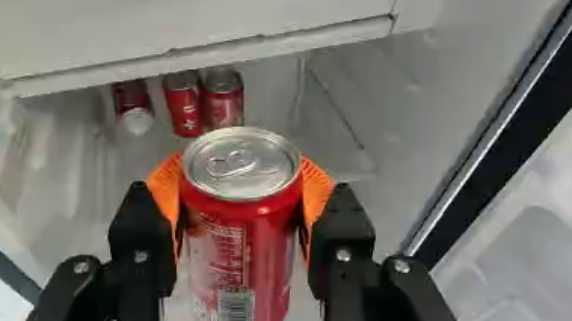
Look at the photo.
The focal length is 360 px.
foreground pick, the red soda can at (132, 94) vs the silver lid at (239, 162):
the silver lid
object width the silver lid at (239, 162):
5.3 cm
